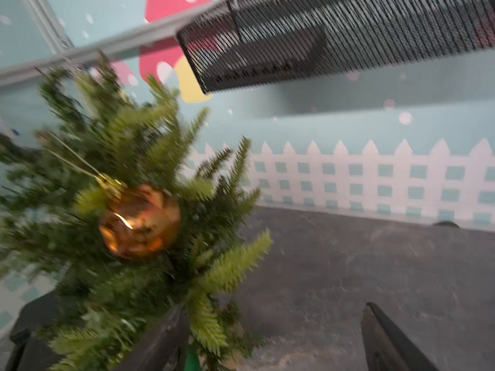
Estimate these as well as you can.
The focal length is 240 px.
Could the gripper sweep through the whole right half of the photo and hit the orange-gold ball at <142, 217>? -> no
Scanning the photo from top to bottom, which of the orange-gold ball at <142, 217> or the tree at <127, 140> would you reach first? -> the tree
